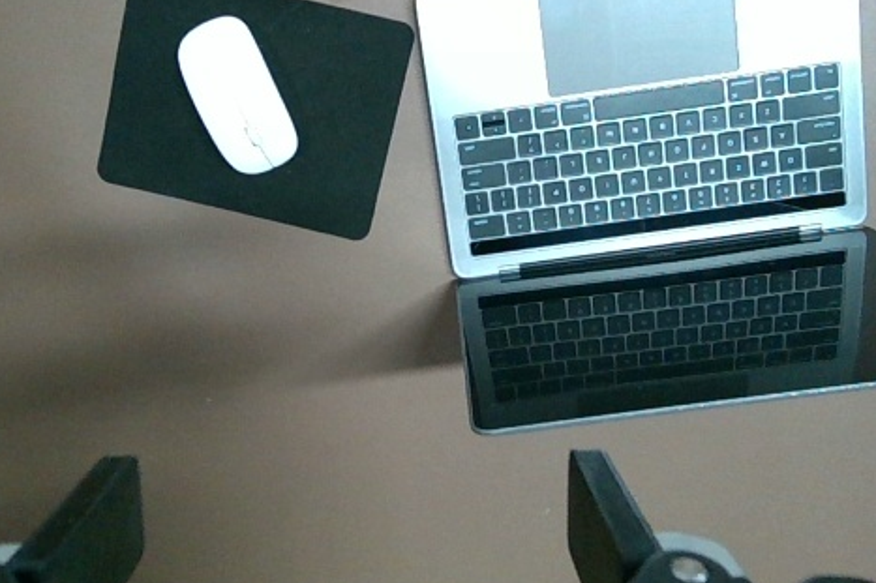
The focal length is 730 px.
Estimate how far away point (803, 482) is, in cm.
56.4
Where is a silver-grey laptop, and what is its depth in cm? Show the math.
Location: (636, 104)
Opposite edges: (433, 135), (860, 75)
Apparent size = √((860 − 433)² + (135 − 75)²) = 431 px
Physical size ≈ 30.2 cm
Depth = focal length × physical size ÷ apparent size = 730 × 30.2 ÷ 431 = 51.2 cm
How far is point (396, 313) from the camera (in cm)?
55.1
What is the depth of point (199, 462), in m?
0.576
